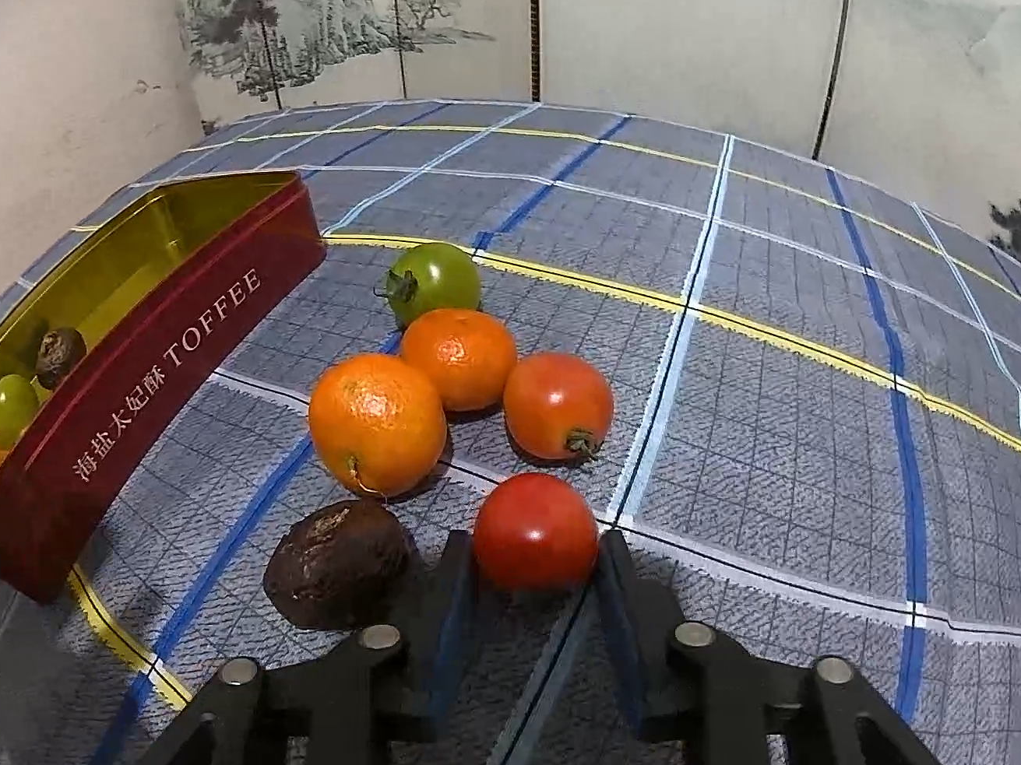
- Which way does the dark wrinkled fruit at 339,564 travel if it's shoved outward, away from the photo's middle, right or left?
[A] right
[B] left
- [B] left
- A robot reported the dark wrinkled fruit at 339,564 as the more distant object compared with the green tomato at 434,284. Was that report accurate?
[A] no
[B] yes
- [A] no
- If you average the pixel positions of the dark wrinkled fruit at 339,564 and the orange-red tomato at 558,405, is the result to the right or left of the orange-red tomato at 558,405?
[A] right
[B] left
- [B] left
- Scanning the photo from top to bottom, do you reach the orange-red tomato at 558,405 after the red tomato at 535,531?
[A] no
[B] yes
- [A] no
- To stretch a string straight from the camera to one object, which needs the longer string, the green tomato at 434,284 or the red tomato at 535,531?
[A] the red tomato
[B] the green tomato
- [B] the green tomato
